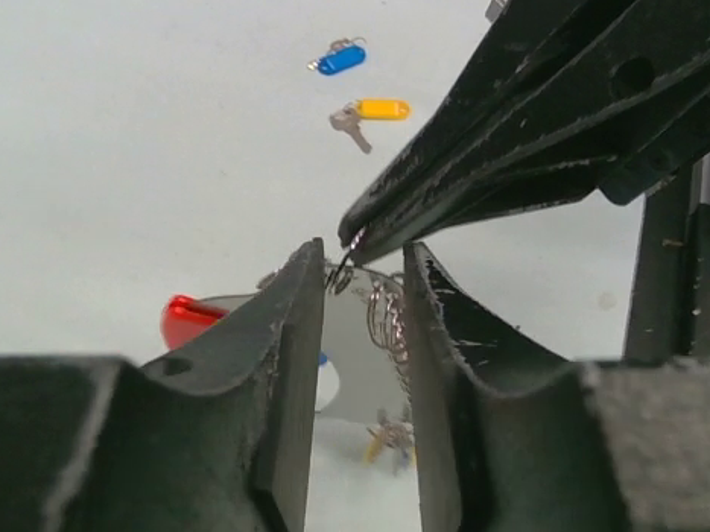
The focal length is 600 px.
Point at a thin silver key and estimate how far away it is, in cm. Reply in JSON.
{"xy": [344, 119], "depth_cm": 51.9}
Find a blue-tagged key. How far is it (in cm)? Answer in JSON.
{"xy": [348, 53], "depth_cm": 56.7}
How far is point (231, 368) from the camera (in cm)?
7.3
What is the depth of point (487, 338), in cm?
8.7
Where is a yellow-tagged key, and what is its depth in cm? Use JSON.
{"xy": [374, 110], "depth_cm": 52.2}
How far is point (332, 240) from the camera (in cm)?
44.5
